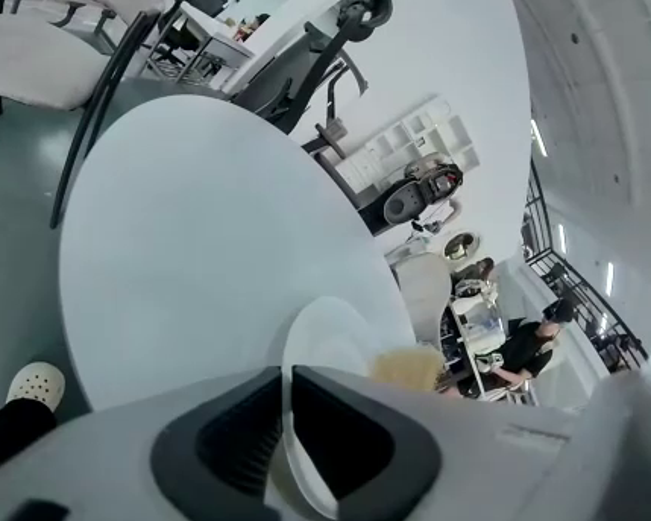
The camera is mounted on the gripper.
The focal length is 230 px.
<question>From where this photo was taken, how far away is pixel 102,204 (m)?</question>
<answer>0.08 m, roughly.</answer>
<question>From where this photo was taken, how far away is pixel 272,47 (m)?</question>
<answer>1.58 m, roughly.</answer>
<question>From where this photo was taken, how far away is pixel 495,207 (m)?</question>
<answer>2.74 m, roughly.</answer>
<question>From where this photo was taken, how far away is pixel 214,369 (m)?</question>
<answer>0.11 m, roughly.</answer>
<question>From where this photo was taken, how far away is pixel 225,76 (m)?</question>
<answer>1.67 m, roughly.</answer>
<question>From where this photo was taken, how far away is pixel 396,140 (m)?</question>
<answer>2.51 m, roughly.</answer>
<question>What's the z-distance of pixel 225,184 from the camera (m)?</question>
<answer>Maybe 0.16 m.</answer>
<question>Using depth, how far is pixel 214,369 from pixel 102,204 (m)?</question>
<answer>About 0.10 m, straight-line.</answer>
